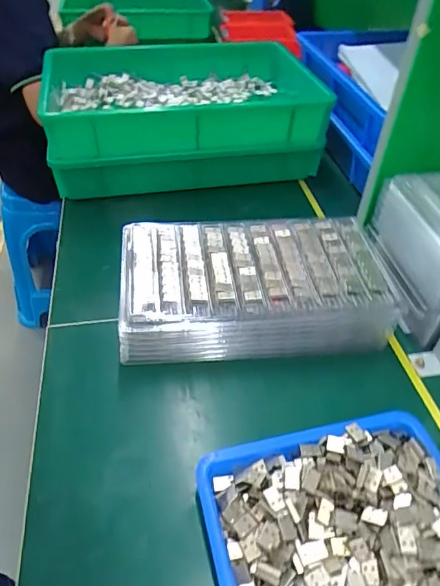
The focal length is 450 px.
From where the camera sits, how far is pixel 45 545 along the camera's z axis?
36.1 centimetres

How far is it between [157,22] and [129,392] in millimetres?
1181

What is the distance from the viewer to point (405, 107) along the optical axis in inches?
21.25

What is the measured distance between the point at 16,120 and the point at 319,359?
0.905 metres

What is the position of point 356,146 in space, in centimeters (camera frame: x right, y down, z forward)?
(22.0, -23.6, 73.1)

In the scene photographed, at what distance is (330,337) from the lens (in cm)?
49.9

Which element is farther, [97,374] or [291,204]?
[291,204]

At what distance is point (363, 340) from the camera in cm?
50.4

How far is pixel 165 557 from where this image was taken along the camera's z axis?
369 millimetres

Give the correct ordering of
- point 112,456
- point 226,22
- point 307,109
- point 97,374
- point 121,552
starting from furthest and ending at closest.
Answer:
point 226,22, point 307,109, point 97,374, point 112,456, point 121,552

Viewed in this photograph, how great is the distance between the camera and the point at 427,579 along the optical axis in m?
0.333

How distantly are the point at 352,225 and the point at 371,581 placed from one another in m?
0.383

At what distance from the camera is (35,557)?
353 millimetres

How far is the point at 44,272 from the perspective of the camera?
1.813 m

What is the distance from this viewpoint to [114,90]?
2.778 ft

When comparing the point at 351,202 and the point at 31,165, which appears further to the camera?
the point at 31,165

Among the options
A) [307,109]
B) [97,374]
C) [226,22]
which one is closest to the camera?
[97,374]

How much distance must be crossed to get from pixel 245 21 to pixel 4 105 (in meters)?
0.703

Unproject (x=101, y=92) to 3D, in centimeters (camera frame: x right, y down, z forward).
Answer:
(-22.3, -37.9, 85.9)

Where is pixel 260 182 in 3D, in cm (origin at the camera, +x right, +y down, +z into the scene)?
(6.9, -19.0, 77.6)

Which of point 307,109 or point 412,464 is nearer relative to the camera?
point 412,464

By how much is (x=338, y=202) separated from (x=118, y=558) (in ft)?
2.116

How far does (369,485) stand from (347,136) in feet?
1.776
